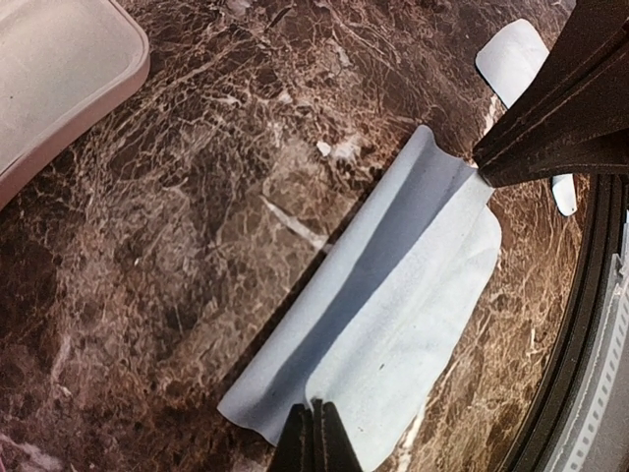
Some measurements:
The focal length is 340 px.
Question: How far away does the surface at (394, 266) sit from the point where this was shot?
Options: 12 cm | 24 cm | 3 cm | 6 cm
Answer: 12 cm

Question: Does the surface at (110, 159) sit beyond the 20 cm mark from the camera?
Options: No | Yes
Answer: No

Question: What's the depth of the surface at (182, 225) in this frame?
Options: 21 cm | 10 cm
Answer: 10 cm

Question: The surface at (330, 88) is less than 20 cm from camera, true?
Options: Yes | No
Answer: Yes

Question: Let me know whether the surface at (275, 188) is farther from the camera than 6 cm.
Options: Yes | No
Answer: Yes

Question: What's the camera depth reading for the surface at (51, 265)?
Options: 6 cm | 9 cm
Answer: 9 cm

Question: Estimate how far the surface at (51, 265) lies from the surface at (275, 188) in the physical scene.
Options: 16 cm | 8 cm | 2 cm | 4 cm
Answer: 8 cm

